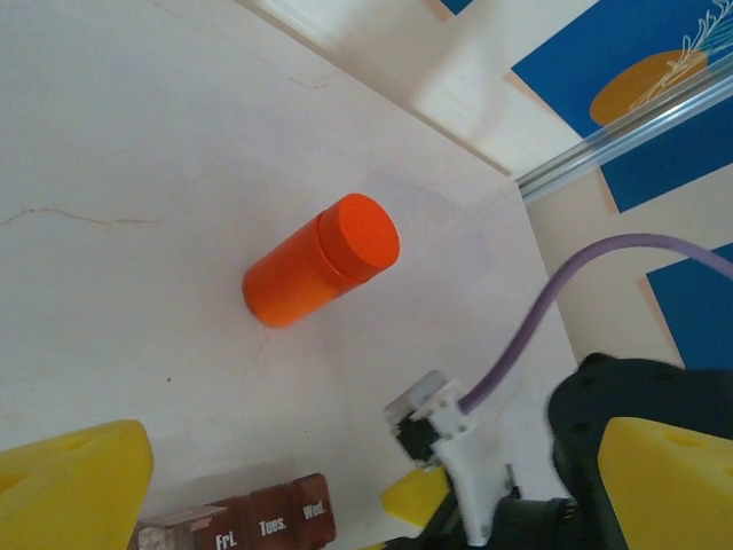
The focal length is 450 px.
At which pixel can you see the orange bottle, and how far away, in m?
[322,276], 0.271 m

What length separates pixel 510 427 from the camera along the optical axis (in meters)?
0.493

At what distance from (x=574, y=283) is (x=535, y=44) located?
1.321 feet

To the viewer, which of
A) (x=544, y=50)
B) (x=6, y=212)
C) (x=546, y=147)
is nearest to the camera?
(x=6, y=212)

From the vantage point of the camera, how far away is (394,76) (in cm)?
59.1

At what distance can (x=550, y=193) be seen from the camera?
2.755ft

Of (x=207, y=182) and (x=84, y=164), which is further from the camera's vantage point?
(x=207, y=182)

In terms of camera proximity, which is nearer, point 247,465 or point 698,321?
point 247,465

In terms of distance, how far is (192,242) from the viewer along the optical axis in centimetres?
30.8

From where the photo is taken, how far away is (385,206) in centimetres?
49.3

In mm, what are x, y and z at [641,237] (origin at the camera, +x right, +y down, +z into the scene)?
(142, -19, 231)

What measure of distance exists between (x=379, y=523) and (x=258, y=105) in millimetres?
363

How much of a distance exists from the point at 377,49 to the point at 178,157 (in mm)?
330

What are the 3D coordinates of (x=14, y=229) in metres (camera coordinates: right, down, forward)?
(-0.187, -0.023, 0.236)

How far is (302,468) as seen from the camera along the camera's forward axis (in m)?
0.299

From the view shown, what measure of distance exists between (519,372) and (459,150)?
34.8cm

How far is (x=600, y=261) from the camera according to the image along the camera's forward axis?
0.756 meters

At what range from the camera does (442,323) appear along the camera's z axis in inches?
18.94
